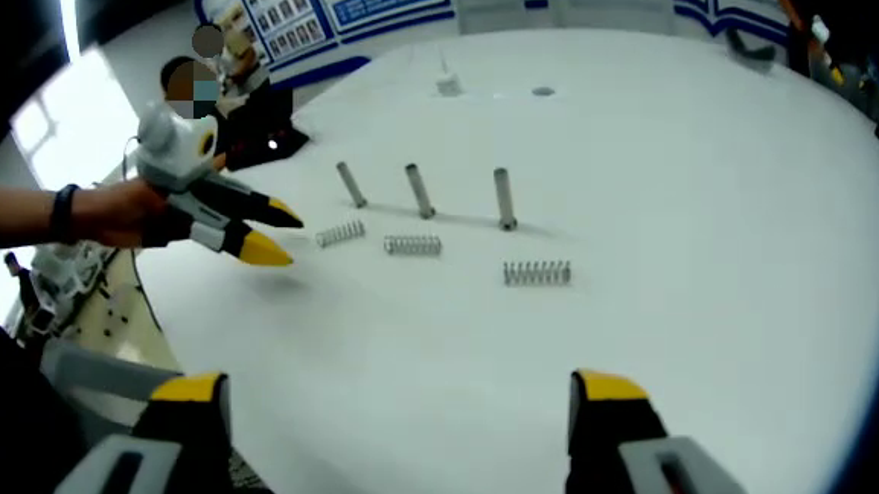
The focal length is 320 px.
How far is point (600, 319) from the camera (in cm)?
18.0
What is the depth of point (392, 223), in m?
0.328
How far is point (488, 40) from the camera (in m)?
0.831
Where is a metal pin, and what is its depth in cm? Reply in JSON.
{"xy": [424, 206], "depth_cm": 30.8}
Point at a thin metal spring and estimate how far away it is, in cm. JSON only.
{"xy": [520, 272], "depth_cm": 22.3}
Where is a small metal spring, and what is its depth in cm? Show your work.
Location: (393, 244)
Endpoints: (384, 245), (441, 245)
Size in pixels = 441 − 384 = 57 px
True size ≈ 5.3 cm
Distance from the camera = focal length × true size ÷ size in pixels = 320 × 5.3 ÷ 57 = 29.8 cm
